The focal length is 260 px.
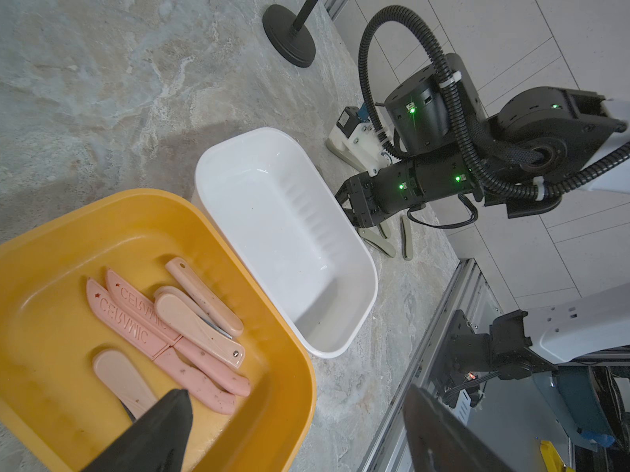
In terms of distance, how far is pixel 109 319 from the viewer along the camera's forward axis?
206 millimetres

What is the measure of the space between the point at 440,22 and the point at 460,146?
0.487m

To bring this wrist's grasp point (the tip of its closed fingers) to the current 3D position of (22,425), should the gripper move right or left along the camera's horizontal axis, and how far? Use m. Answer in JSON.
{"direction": "left", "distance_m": 0.150}

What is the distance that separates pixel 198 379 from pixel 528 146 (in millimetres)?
341

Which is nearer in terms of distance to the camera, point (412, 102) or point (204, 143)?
point (412, 102)

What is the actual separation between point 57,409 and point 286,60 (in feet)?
1.746

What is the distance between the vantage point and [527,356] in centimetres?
40.3

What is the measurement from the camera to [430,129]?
26.0cm

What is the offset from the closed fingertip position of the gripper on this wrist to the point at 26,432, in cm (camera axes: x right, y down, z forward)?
(-14.7, 4.4, 3.4)

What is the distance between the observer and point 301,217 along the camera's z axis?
14.89 inches

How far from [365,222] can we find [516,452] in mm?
571

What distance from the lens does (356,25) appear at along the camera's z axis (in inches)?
26.18

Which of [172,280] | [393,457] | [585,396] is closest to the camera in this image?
[172,280]

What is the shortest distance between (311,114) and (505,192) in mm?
335

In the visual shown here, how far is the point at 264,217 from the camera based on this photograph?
1.121 feet

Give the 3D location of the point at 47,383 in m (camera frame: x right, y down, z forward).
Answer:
(-0.193, 0.099, 0.176)

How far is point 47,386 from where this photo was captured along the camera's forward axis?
0.576 feet

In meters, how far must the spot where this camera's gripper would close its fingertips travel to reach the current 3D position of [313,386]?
0.167

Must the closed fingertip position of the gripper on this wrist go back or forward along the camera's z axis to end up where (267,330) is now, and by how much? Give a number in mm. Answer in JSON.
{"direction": "forward", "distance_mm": 163}

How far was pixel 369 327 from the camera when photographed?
40.5cm

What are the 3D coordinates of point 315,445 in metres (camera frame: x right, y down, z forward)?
(0.000, 0.222, 0.292)

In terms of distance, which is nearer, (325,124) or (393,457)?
(393,457)

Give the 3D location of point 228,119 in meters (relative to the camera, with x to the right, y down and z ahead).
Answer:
(-0.119, -0.148, 0.358)

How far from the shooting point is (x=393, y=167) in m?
0.339

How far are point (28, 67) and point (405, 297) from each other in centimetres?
55.5

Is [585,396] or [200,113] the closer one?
[200,113]

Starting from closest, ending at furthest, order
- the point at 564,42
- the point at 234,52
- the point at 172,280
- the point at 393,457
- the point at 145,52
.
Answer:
the point at 172,280
the point at 145,52
the point at 393,457
the point at 234,52
the point at 564,42
